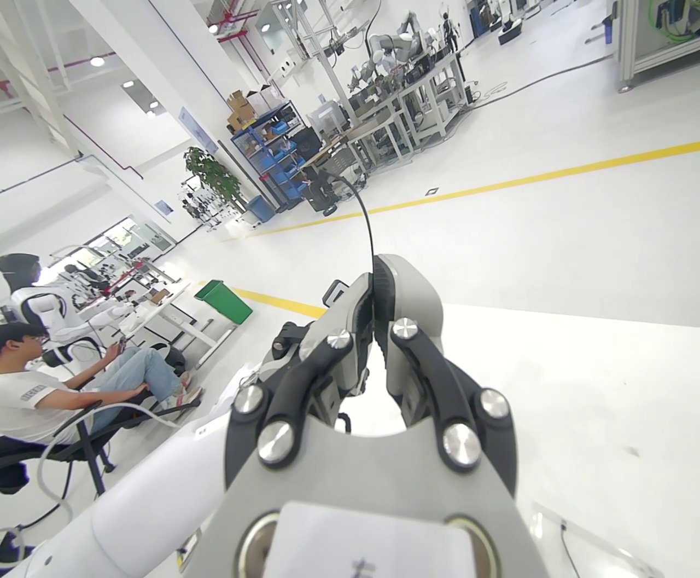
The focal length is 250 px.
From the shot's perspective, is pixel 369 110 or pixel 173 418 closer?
pixel 173 418

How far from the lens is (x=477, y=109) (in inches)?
147.68

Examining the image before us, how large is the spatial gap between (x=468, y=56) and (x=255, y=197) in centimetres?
634.0

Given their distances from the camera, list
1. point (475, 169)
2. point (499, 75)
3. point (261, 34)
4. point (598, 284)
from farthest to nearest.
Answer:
point (261, 34) > point (499, 75) > point (475, 169) > point (598, 284)

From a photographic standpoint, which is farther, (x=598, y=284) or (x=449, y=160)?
(x=449, y=160)

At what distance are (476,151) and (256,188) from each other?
477.9 cm

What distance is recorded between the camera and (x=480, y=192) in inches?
82.65

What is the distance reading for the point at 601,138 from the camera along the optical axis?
1.80 m

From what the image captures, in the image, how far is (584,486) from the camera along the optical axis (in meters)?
0.28

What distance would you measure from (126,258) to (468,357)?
7.85m

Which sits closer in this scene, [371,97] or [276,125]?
[371,97]

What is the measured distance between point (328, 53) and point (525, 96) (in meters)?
2.92

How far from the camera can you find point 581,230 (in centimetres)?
133.9

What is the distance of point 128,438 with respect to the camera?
215.7 centimetres

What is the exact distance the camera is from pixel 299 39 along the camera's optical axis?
11.315ft

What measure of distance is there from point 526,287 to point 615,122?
1704 mm

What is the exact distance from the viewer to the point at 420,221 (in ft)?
7.40

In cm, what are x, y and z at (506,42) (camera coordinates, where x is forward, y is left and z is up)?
(575.4, -318.5, 536.9)

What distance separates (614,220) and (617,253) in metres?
0.26

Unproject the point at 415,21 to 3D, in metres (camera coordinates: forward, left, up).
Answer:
(3.518, -0.639, 3.581)

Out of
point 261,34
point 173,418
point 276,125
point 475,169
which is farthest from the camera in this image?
point 261,34

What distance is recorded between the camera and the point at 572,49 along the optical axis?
11.225 ft

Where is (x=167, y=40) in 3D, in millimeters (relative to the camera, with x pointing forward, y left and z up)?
(4196, 3518, 3960)
